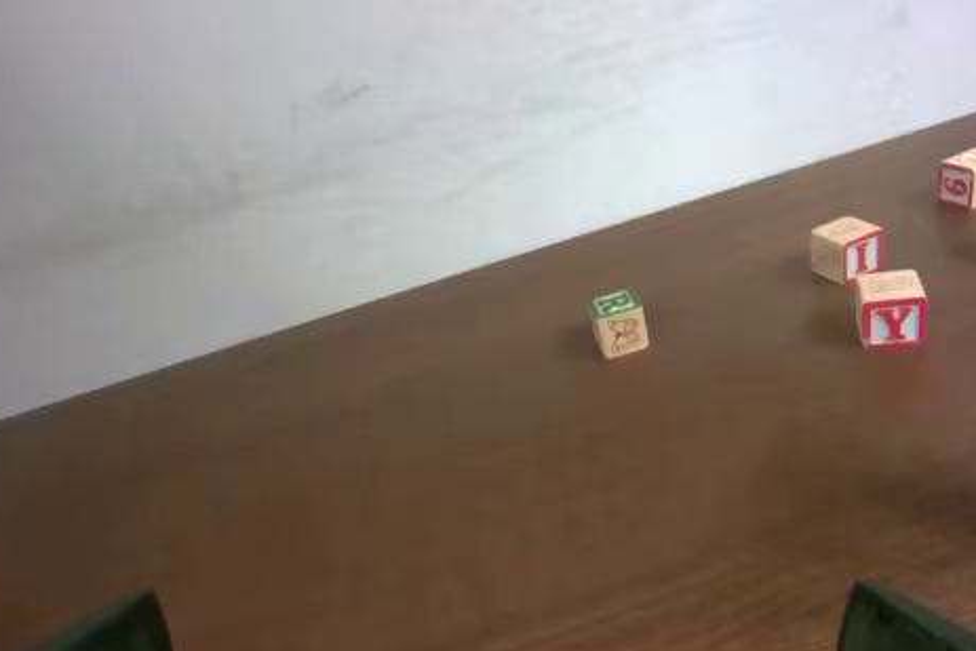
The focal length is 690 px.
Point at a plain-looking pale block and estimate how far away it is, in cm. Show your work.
Position in the image: (848, 245)
Edge pixels: (847, 218), (847, 281)
Size in pixels = 281 − 218 = 63 px
True size ≈ 4.2 cm
Distance from the camera = focal length × true size / size in pixels = 690 × 4.2 / 63 = 46.0 cm
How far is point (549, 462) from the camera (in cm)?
37.0
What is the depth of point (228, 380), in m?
0.563
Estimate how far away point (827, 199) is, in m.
0.544
